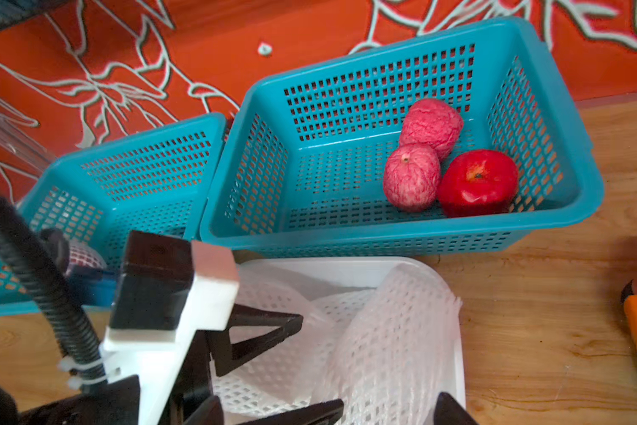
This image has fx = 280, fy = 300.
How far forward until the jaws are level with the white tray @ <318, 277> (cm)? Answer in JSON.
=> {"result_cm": 19.4}
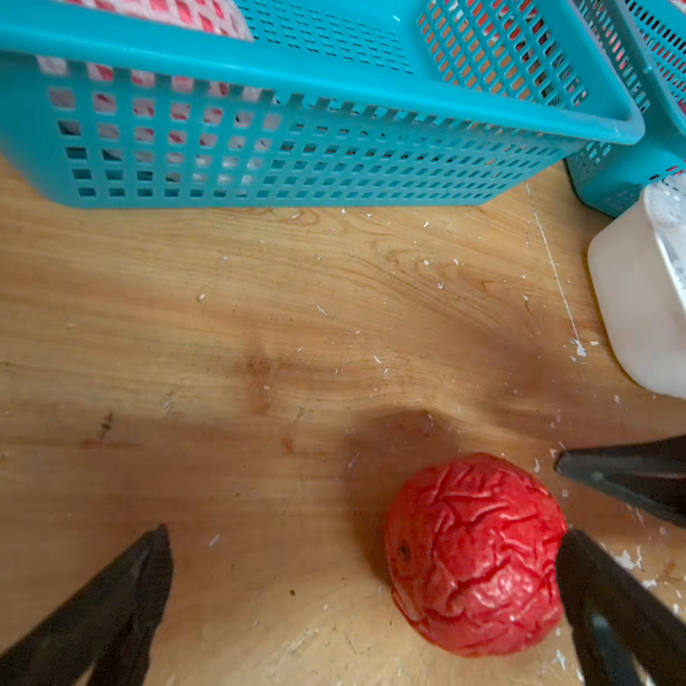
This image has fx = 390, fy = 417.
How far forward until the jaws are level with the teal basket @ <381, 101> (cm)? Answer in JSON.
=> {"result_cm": 8.7}
